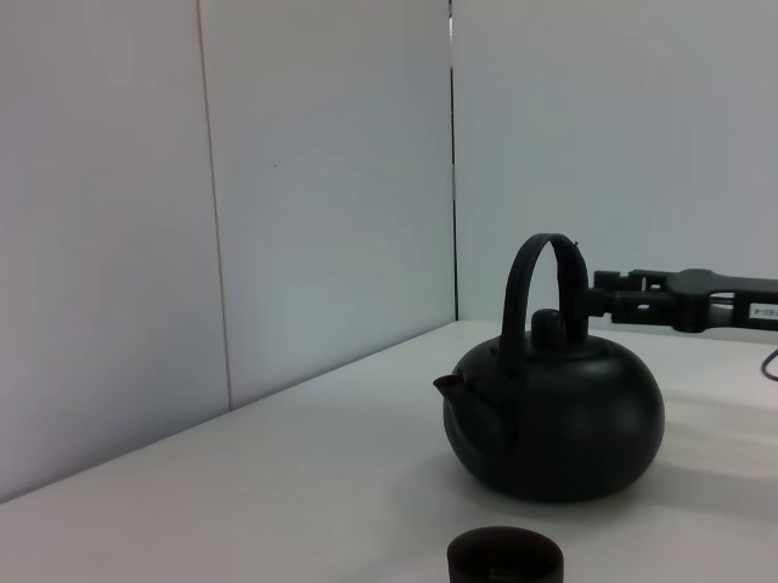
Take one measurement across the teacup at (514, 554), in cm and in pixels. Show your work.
Physical span ≈ 5.1 cm
Edges: (446, 554), (562, 554)
Span in the image = 562 - 446 = 116 px
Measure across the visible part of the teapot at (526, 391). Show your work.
Physical span ≈ 11.8 cm
Edges: (447, 438), (612, 342)
Span in the image = sqrt((612 - 447)^2 + (438 - 342)^2) = 191 px
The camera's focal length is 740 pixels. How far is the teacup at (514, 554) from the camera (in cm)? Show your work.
Depth = focal length * physical span / span in the image = 740 * 5.1 / 116 = 32.5 cm
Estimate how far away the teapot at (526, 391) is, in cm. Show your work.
Depth = focal length * physical span / span in the image = 740 * 11.8 / 191 = 45.7 cm
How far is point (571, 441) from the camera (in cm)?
41.8
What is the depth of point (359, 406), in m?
0.650
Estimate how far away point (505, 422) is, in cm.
42.1
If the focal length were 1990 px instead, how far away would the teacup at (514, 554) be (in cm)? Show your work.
Depth = focal length * physical span / span in the image = 1990 * 5.1 / 116 = 87.5 cm
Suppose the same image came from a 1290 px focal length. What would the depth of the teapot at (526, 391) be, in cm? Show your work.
Depth = focal length * physical span / span in the image = 1290 * 11.8 / 191 = 79.7 cm
